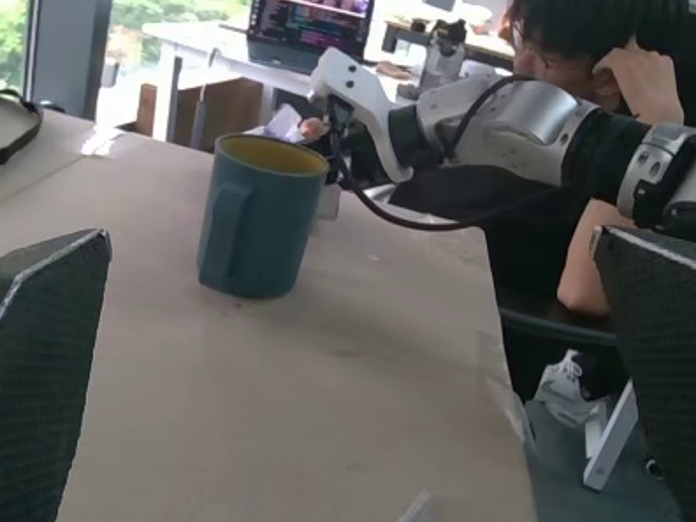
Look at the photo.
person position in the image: column 589, row 67
